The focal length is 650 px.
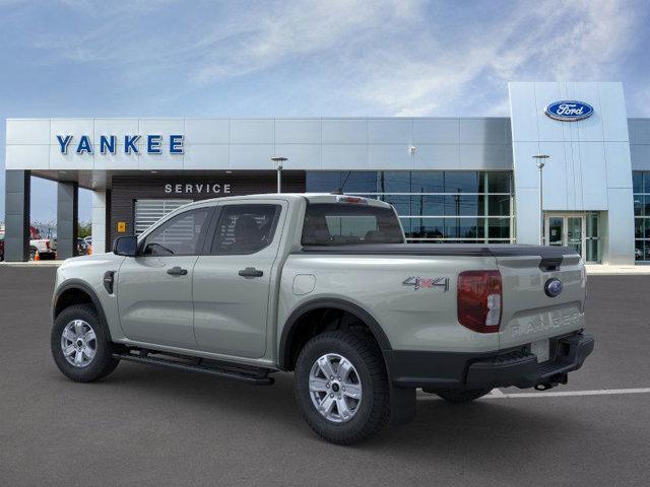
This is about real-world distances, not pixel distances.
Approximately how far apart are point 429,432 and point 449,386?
3.03 ft

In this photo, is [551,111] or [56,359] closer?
[56,359]

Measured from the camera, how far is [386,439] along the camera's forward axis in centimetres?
460

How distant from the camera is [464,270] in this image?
392 centimetres

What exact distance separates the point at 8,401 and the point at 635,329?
8.94 metres

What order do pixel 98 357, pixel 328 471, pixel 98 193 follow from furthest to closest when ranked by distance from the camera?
pixel 98 193, pixel 98 357, pixel 328 471

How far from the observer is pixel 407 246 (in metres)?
4.55

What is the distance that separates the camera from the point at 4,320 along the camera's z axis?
11.0 m

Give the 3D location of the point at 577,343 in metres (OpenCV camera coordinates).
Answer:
(1.81, 0.72, 4.63)

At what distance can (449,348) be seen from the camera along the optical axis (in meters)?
3.98

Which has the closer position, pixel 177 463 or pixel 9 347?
pixel 177 463

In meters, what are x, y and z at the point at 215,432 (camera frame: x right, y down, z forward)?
(-0.80, 1.39, 4.74)

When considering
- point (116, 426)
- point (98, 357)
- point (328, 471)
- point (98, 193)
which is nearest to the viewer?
point (328, 471)

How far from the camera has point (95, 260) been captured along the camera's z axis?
633 centimetres

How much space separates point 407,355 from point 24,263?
3147 centimetres

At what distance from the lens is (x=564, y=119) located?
98.5ft

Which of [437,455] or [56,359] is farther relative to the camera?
[56,359]

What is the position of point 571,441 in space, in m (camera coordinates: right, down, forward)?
(1.73, 1.40, 4.54)

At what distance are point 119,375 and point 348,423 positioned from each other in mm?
3290

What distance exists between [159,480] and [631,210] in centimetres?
3052

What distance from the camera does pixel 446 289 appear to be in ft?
13.0

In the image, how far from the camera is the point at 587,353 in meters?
4.78

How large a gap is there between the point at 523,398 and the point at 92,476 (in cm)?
374
